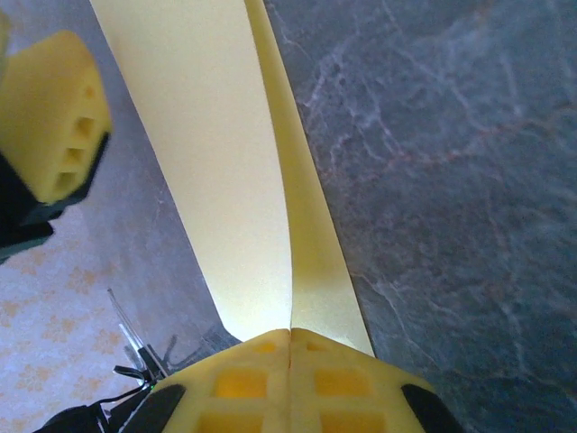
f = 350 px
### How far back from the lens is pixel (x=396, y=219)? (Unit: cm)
around 6.9 cm

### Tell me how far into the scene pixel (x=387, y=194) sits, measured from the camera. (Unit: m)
around 0.068 m

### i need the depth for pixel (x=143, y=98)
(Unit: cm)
around 15.6 cm

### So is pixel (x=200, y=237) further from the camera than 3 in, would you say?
yep

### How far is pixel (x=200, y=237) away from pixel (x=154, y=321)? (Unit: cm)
around 23.6 cm

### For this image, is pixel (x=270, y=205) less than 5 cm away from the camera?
nope

